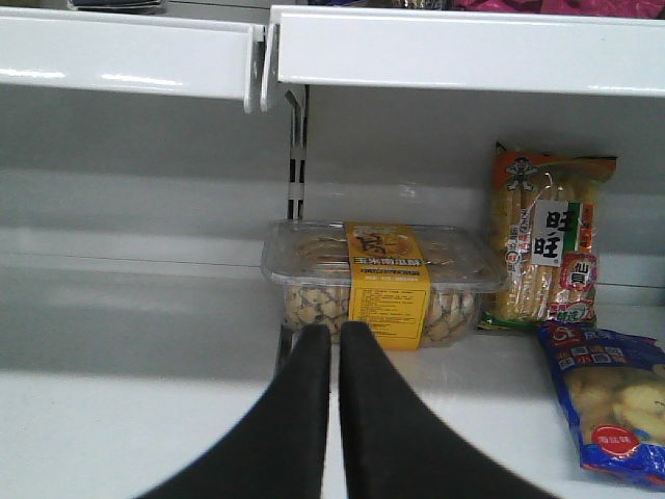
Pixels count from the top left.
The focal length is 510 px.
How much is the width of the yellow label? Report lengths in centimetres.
7.2 cm.
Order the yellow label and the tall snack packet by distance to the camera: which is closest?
The yellow label.
